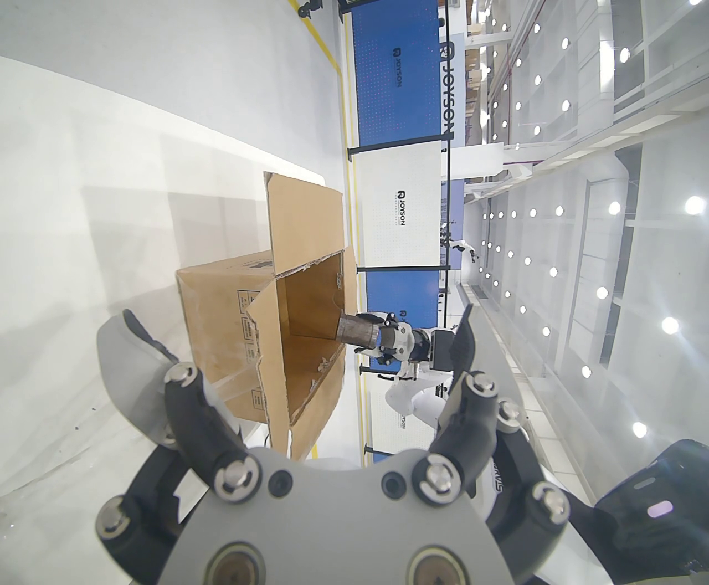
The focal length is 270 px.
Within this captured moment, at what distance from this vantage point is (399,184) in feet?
10.077

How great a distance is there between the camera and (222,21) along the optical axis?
1209mm

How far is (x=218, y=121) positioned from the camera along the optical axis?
4.094ft

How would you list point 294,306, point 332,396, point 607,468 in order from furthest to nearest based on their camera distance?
point 607,468
point 294,306
point 332,396

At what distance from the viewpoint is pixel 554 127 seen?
14.766 ft

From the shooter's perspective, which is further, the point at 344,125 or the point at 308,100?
the point at 344,125

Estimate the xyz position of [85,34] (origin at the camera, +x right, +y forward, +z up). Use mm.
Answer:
(-773, 684, 801)

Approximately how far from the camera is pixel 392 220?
10.499 ft

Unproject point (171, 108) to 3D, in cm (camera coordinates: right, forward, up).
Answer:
(-66.8, 100.6, 75.4)

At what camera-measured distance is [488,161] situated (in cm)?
432.8

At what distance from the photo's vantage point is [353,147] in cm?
315.2

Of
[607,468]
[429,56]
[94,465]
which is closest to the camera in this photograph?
[94,465]

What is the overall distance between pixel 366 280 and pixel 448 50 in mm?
2641

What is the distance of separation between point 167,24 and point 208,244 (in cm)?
121.4

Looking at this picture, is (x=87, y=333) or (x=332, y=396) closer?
(x=87, y=333)

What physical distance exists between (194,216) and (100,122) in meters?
0.153

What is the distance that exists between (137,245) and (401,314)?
132.49 inches

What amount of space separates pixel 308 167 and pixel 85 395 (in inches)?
88.77

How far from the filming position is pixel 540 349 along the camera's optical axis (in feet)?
19.029

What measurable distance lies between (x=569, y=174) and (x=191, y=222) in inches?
267.31

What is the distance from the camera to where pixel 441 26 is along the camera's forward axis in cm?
255.4

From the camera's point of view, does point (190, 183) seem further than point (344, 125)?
No

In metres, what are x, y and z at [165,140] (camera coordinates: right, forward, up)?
(-0.233, 0.343, 0.211)
